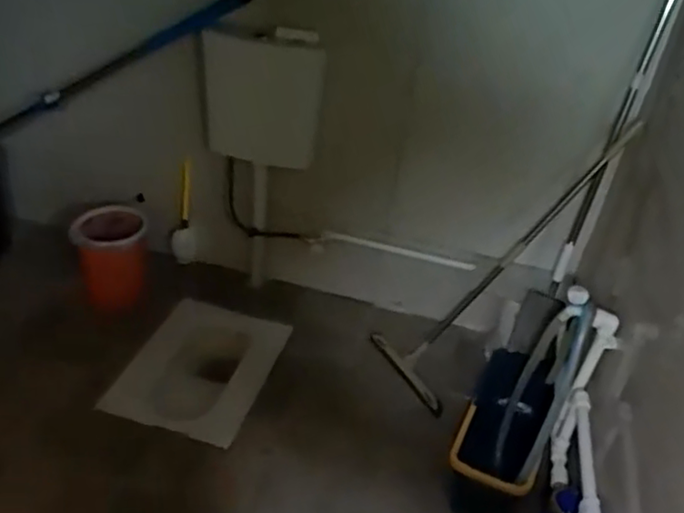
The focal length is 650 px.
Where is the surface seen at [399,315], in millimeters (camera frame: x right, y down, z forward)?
(186, 190, 2102)

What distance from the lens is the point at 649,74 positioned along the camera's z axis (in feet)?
5.266

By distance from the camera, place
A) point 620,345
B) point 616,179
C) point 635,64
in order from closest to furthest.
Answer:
point 620,345 → point 635,64 → point 616,179

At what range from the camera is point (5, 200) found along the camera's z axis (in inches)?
83.75

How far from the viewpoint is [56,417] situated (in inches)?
69.23

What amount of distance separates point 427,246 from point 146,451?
994 millimetres

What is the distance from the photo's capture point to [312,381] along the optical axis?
1.855 meters

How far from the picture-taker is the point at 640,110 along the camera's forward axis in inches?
65.23

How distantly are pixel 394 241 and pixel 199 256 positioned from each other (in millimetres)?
660

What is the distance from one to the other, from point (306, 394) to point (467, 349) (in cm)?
56.1

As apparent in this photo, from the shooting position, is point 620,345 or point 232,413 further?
point 232,413

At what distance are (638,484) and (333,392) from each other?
0.819 meters

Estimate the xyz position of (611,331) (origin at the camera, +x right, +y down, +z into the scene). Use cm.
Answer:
(56.0, 15.6, 135.6)

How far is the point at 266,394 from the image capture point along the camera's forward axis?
182.0cm

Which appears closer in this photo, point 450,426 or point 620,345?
point 620,345

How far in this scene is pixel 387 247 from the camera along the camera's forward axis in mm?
2010

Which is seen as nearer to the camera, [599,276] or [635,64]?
[635,64]

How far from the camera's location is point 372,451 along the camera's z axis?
5.470 feet

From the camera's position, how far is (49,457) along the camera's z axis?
1708 millimetres

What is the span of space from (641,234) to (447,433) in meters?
0.745

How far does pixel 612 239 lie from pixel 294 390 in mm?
996

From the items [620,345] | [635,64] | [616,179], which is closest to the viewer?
[620,345]

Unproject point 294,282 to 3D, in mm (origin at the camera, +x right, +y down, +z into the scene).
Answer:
(-157, 85, 2128)
